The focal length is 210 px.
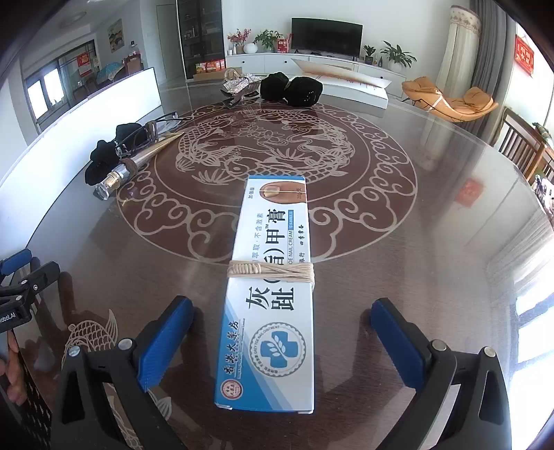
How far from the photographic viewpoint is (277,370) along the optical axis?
7.6cm

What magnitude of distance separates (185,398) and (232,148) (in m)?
0.23

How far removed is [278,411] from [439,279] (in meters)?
0.14

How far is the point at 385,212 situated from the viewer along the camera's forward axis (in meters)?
0.16

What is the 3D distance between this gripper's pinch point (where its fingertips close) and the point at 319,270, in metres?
0.03

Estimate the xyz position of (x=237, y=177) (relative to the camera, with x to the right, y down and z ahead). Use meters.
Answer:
(-0.038, -0.055, 0.185)

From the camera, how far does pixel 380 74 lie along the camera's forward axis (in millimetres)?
1767

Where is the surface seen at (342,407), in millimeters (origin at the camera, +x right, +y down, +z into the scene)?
(33, 89, 82)

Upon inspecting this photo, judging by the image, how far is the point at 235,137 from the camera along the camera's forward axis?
0.765 feet

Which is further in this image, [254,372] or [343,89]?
[343,89]

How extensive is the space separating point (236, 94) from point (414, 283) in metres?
0.34

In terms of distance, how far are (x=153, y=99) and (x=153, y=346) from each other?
1.638 ft

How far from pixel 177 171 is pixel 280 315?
0.595 feet

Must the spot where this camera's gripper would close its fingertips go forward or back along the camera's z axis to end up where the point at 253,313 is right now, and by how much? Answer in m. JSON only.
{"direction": "back", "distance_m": 0.038}

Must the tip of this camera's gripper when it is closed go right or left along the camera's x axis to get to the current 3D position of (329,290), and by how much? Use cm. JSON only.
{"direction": "right", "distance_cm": 2.9}

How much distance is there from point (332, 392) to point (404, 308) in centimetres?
6.8

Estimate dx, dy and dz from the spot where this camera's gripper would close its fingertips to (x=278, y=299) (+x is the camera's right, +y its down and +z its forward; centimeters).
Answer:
(-0.1, -0.8, -3.4)

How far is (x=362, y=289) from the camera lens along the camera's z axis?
0.404ft

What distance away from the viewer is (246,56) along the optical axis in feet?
6.81

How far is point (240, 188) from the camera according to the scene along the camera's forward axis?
0.18 m

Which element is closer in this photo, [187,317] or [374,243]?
[187,317]

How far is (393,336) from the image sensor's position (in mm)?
80

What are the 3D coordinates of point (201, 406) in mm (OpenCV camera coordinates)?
(-42, 90, 82)

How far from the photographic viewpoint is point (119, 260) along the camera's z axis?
0.438 feet

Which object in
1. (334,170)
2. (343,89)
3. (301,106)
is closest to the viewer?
(334,170)

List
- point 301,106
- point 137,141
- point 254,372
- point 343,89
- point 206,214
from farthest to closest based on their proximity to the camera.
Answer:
point 343,89
point 301,106
point 137,141
point 206,214
point 254,372
